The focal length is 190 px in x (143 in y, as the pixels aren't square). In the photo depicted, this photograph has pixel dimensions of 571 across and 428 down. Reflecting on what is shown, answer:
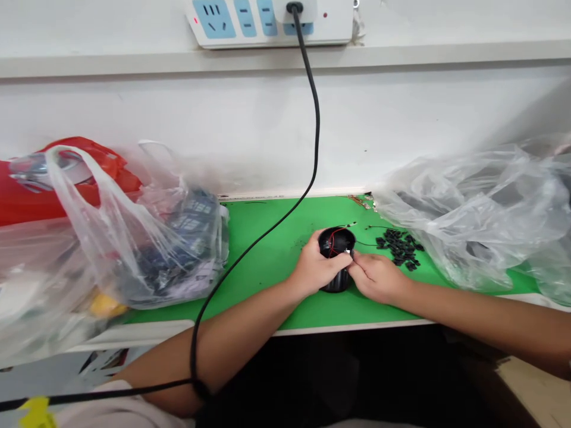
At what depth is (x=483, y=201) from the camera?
22.2 cm

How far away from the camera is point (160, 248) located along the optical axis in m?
0.28

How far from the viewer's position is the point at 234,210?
1.688 ft

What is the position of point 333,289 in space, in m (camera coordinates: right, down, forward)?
(0.078, 0.162, 0.295)

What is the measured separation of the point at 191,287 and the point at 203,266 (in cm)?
4.0

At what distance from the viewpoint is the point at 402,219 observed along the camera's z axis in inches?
10.90

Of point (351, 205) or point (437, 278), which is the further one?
point (351, 205)

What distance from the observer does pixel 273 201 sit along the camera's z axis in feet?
1.65

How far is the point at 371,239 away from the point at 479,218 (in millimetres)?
188

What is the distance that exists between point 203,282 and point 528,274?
536 millimetres

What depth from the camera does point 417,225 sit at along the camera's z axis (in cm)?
25.3

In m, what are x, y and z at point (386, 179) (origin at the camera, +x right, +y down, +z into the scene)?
(0.263, -0.118, 0.444)

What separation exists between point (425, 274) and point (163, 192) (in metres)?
0.49

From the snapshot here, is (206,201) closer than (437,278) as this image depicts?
No

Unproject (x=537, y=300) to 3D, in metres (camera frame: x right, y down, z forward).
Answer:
(0.402, 0.186, 0.219)

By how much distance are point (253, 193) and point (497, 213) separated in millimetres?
498

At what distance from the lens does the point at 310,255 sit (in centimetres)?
29.3

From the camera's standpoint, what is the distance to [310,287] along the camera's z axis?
26.6cm

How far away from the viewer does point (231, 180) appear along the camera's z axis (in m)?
0.50

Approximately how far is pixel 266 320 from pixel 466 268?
1.071 ft
